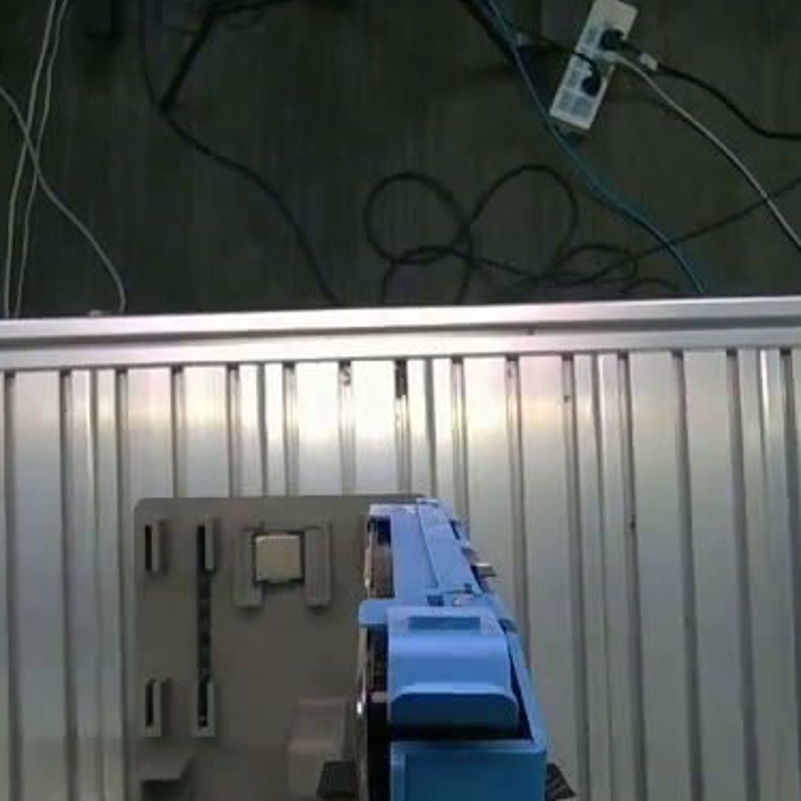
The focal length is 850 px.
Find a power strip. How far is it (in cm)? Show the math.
Pixel: (582, 90)
Edge pixels: (567, 125), (618, 1)
Apparent size = sqrt((618 - 567)^2 + (125 - 1)^2) = 134 px
Physical size: about 23.5 cm
Depth = focal length * physical size / apparent size = 850 * 23.5 / 134 = 149.1 cm
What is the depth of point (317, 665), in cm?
58.7
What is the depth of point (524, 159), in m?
1.47
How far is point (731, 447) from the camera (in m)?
0.61
